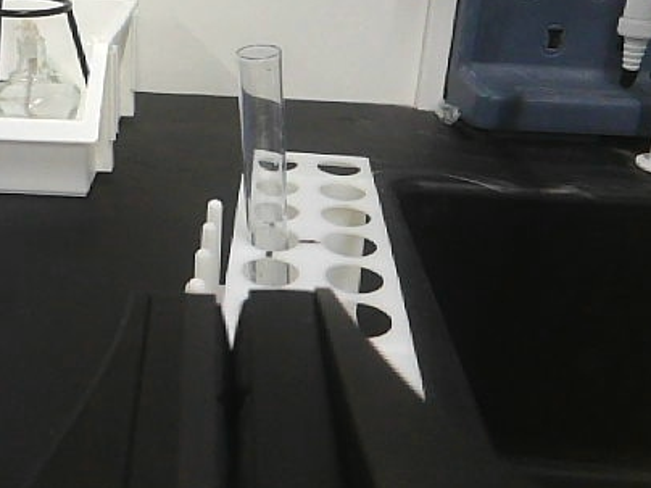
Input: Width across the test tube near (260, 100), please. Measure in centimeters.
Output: roughly 1.7 cm
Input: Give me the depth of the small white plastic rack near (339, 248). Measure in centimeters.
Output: roughly 34.5 cm
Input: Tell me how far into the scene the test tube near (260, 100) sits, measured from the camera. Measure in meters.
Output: roughly 0.318 m
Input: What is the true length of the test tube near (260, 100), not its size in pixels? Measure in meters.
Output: roughly 0.088 m
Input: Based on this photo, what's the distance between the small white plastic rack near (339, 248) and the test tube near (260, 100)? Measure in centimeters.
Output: roughly 7.6 cm
